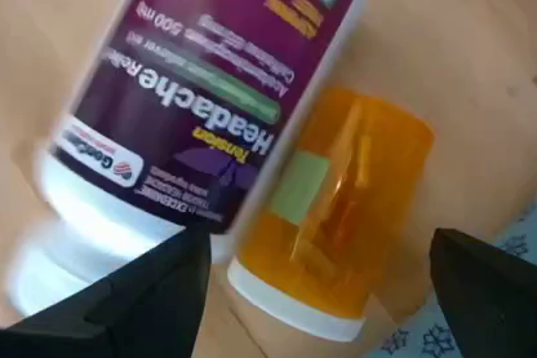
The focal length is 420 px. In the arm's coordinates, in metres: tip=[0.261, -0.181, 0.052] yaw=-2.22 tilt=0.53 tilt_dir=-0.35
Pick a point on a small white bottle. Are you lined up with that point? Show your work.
Small white bottle: at (159, 160)
Spot straight below the gripper: (334, 240)
Offset right in the picture ≈ -0.042 m
Offset up in the picture ≈ 0.022 m
Picture right, in the arm's axes = (cos(yaw), sin(yaw)) = (cos(-2.22), sin(-2.22)) = (-0.605, -0.797)
Picture up, in the arm's axes = (-sin(yaw), cos(yaw)) = (0.797, -0.605)
Move = offset right * picture right + offset up * picture up = -0.042 * (-0.605, -0.797) + 0.022 * (0.797, -0.605) = (0.043, 0.020) m
Target = tip + move = (0.261, -0.181) + (0.043, 0.020) = (0.304, -0.161) m
Distance to move = sqrt(0.043^2 + 0.020^2) = 0.047 m
Lined up (within 0.02 m)? 0.047 >= 0.02, so no
